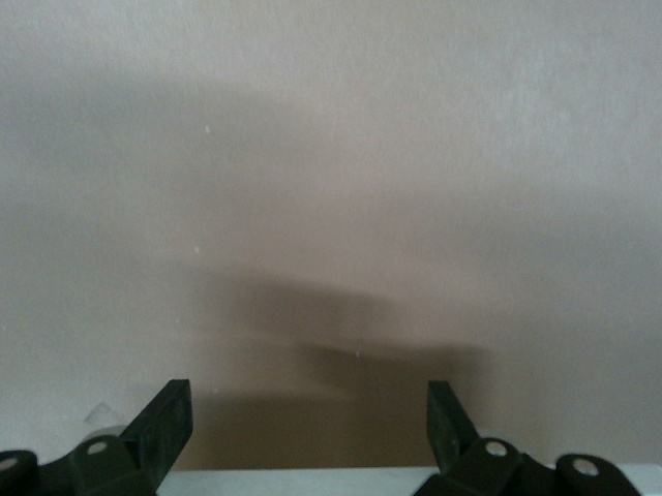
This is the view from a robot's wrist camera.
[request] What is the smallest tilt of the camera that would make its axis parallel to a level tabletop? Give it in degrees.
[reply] 70
